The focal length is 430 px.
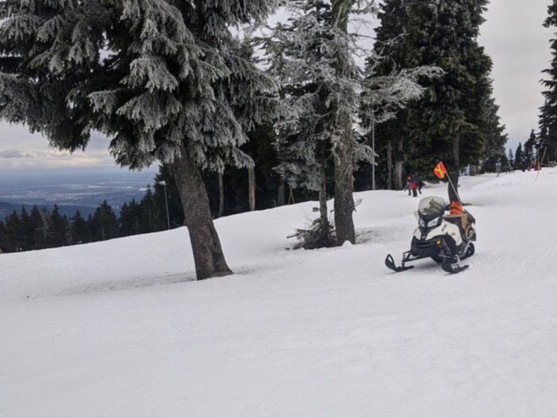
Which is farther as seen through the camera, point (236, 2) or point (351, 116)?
point (351, 116)

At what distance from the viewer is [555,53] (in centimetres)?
3323

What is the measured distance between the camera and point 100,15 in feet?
30.3

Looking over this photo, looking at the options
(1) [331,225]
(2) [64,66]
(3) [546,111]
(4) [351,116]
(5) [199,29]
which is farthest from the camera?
(3) [546,111]

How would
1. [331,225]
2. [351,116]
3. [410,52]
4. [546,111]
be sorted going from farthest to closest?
[546,111] > [410,52] > [331,225] > [351,116]

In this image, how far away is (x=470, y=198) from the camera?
2241 cm

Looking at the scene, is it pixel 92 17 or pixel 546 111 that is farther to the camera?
pixel 546 111

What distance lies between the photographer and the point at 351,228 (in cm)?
1366

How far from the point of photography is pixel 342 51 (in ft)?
41.1

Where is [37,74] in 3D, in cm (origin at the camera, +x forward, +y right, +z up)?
(939, -530, 295)

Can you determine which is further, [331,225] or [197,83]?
[331,225]

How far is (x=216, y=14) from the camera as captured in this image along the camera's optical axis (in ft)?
32.6

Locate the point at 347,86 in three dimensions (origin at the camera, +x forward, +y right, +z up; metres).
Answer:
(12.46, 2.02, 3.57)

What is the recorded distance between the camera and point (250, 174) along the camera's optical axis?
3677cm

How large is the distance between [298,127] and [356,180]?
109ft

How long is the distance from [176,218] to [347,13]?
44284 millimetres

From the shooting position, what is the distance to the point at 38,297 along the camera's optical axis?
1049 cm

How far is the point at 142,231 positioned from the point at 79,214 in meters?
13.3

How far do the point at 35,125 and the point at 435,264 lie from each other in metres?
9.26

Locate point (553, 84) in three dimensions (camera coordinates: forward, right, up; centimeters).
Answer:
(3430, 2202, 996)

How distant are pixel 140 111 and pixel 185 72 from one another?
3.83 feet

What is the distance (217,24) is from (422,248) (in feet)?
22.4

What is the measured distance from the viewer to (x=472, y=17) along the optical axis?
67.9 ft
